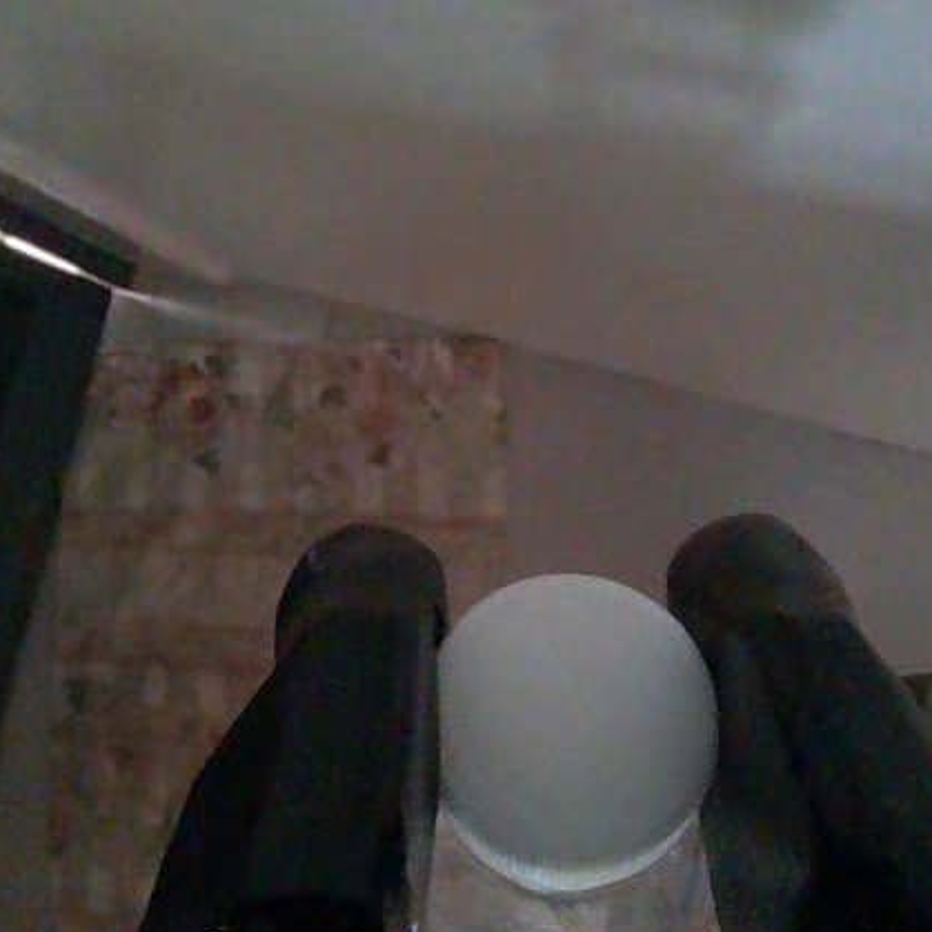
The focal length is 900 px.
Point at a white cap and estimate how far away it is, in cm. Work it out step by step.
Location: (574, 688)
Edge pixels: (578, 577), (578, 890)
Apparent span = 890 − 577 = 313 px
True span ≈ 2.9 cm
Distance = focal length × true span / apparent span = 900 × 2.9 / 313 = 8.3 cm
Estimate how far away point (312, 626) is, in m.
0.073
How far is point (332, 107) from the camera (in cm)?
27.5
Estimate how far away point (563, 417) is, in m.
0.646
